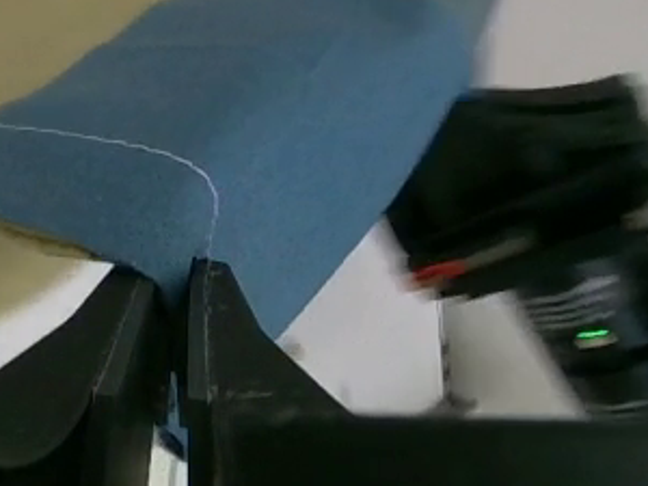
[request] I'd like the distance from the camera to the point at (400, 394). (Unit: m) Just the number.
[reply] 0.892
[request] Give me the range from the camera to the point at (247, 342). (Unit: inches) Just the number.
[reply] 4.0
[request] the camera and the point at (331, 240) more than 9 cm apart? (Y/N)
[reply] Y.
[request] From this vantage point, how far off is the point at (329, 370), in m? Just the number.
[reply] 0.776
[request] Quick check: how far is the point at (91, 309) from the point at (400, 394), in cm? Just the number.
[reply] 79.9
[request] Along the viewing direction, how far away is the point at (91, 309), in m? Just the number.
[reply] 0.112
